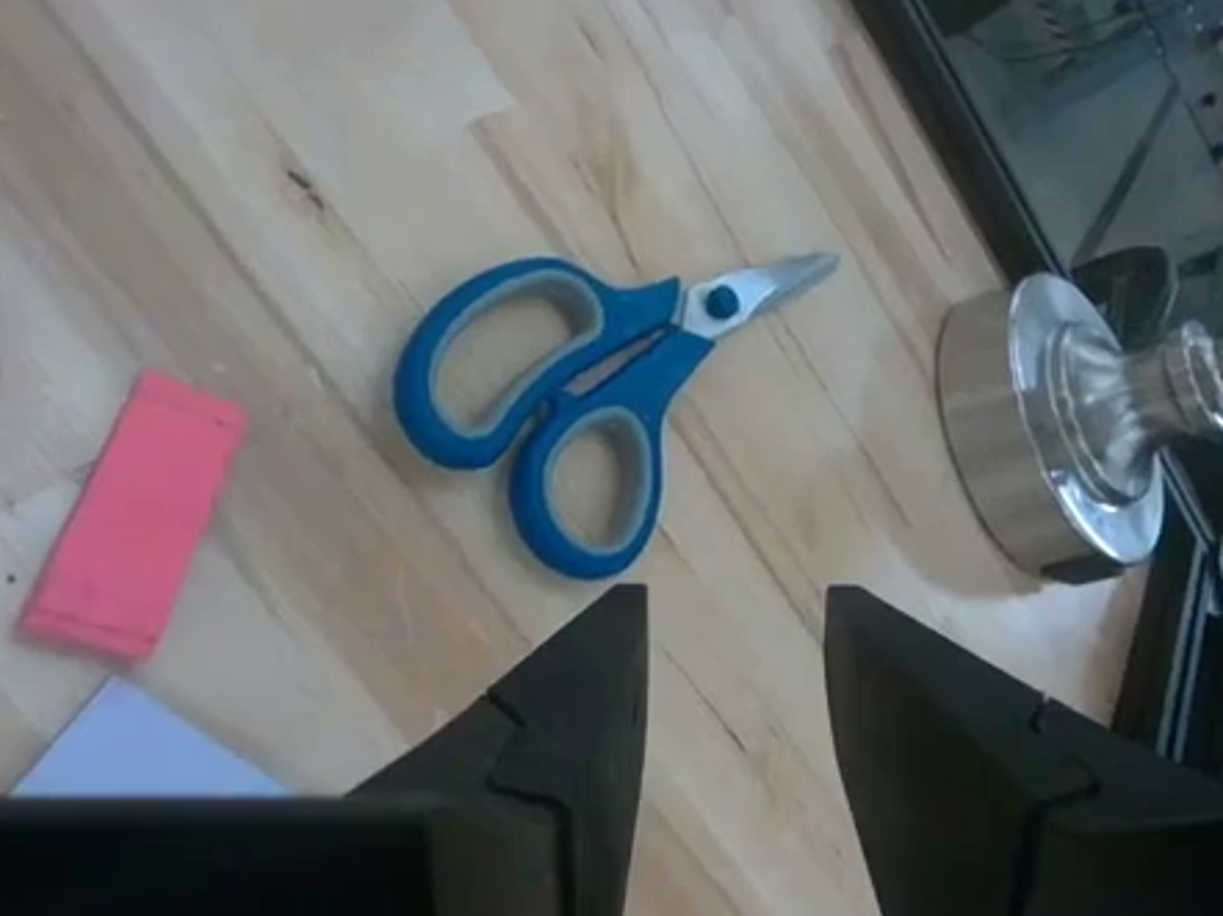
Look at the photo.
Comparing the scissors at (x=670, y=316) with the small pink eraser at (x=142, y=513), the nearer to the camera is the small pink eraser.
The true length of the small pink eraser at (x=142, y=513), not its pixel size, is 4.7 cm.
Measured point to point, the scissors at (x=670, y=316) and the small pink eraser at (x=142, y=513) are 14.2 cm apart.
